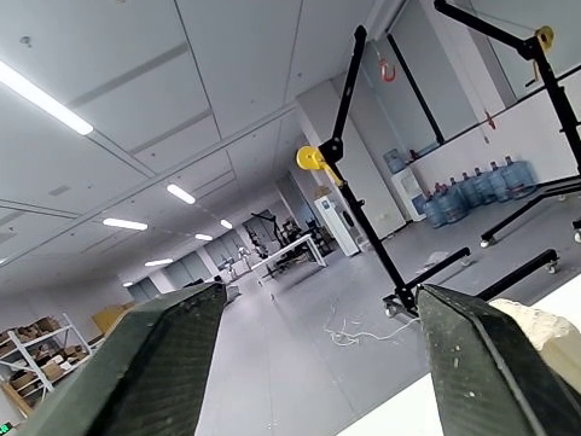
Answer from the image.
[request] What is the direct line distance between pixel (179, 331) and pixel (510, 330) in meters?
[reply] 0.064 m.
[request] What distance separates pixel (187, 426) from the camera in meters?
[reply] 0.075 m.
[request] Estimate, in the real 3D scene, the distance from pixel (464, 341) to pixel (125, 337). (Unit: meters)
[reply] 0.063 m.
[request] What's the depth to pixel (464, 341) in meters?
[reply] 0.068 m.
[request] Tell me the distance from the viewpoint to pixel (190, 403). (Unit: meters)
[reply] 0.077 m.
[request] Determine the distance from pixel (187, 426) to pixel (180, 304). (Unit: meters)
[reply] 0.026 m.
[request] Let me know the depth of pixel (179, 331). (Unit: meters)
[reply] 0.073 m.
